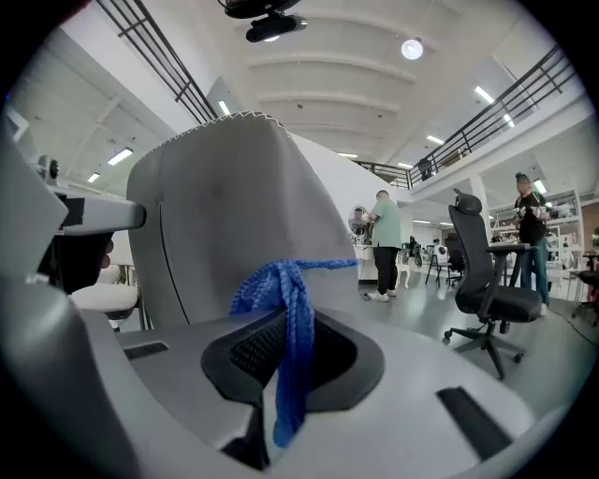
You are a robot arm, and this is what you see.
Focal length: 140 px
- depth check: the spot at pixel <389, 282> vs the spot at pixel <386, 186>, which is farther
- The spot at pixel <386, 186> lies farther out.
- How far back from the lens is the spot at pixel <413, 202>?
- Its depth is about 4.08 m.
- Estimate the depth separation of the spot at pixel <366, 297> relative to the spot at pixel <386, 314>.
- Close to 0.54 m.
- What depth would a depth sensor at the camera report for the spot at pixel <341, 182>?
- I'd say 2.69 m.
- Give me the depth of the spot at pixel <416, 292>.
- Estimated at 1.92 m.
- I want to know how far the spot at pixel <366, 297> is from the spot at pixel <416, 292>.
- About 1.04 m apart.
